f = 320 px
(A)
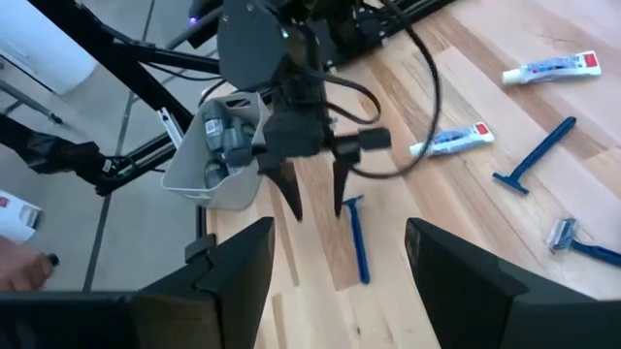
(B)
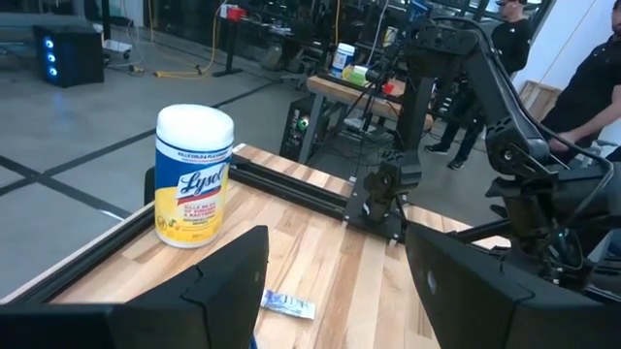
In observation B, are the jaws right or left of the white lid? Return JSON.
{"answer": "right"}
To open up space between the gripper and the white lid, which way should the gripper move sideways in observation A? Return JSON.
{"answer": "left"}
